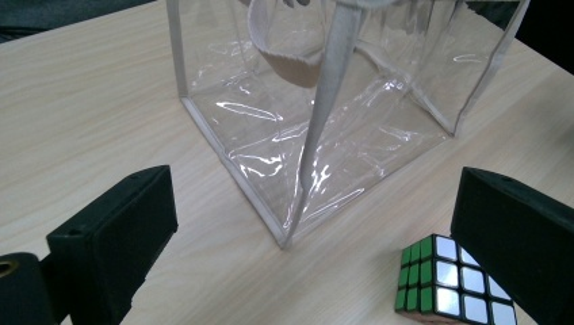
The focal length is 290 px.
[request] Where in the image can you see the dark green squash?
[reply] Not in frame.
[request] What's the depth to the surface at (251, 225)? Round it.
[reply] Approximately 10 inches.
